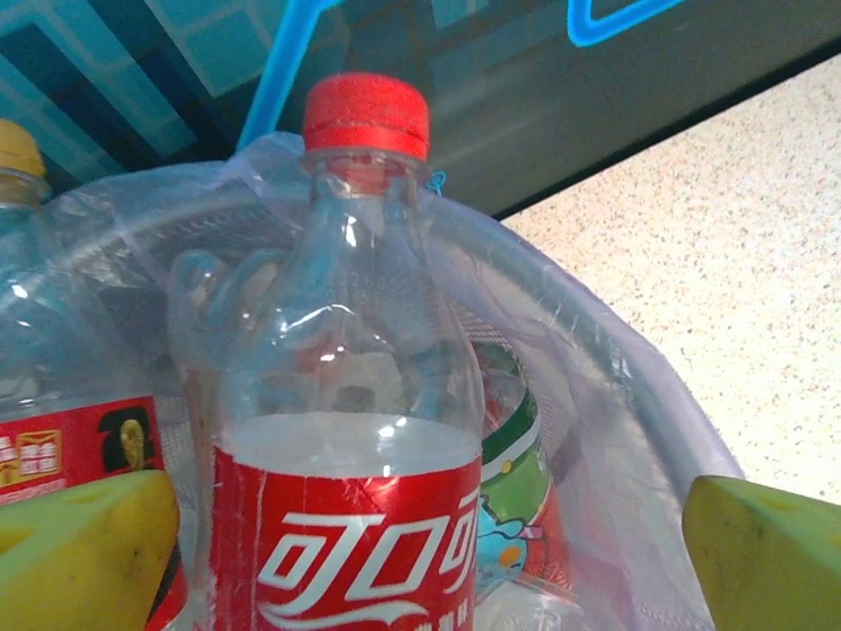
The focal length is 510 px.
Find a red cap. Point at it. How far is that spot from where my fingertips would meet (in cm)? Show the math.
Where the fingertips would meet: pixel (427, 502), depth ≈ 9.3 cm
Red cap: pixel (355, 108), depth ≈ 11.6 cm
Forward = object depth - fingertip depth = 11.6 - 9.3 = 2.3 cm
Right of the fingertips ≈ -1.6 cm
Down from the fingertips ≈ -8.1 cm
Straight-line distance = sqrt(forward^2 + right^2 + down^2) = sqrt(2.3^2 + (-1.6)^2 + (-8.1)^2) = 8.6 cm
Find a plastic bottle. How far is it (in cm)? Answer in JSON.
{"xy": [317, 552], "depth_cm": 8.8}
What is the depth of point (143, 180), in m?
0.171
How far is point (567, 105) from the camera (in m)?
0.393
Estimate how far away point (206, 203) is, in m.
0.167
